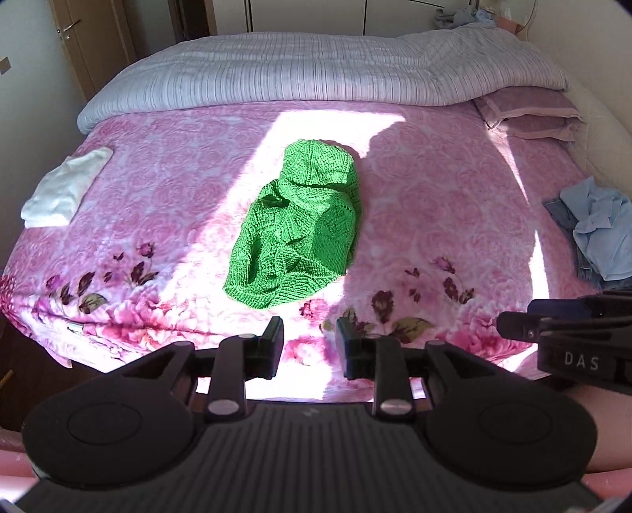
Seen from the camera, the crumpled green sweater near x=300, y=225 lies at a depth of 0.52 metres.
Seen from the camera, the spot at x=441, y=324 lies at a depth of 0.46 metres.
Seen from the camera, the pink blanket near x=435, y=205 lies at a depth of 0.62 metres.
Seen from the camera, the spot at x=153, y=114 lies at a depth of 0.85 metres.
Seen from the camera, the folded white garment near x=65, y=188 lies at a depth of 0.57 metres.
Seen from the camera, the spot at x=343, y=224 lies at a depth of 0.48 metres.
